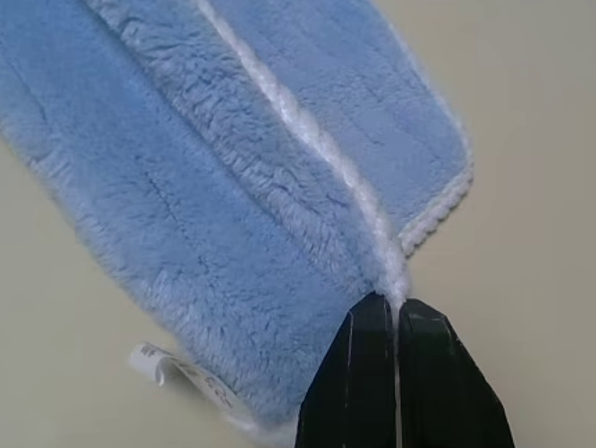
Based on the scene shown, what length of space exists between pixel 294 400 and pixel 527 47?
0.195 metres

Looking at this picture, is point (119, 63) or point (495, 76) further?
point (495, 76)

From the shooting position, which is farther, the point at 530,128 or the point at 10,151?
the point at 530,128

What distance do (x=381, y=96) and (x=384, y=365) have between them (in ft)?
0.409

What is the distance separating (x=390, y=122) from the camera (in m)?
0.196

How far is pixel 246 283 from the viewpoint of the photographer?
0.142 metres

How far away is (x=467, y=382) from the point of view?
89 millimetres

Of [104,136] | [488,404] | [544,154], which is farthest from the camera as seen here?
[544,154]

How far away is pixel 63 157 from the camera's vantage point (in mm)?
148

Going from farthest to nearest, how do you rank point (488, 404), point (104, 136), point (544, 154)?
point (544, 154) → point (104, 136) → point (488, 404)

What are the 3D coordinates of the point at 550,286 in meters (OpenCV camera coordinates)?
(0.095, 0.023, 0.199)

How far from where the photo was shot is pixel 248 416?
0.446 feet

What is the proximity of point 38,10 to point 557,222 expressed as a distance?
0.191 meters

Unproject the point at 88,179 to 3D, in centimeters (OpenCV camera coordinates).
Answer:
(-5.4, -1.1, 14.7)

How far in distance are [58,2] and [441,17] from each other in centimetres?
15.1

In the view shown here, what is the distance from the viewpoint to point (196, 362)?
5.40 inches

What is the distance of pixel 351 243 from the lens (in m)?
0.149

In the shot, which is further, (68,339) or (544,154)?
(544,154)

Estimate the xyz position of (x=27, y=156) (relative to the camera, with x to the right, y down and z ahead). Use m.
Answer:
(-0.073, -0.018, 0.153)

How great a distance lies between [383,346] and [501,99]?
162mm

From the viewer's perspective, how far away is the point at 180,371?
0.484 feet

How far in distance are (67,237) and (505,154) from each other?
0.535 ft

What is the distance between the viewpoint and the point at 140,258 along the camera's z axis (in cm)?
14.2
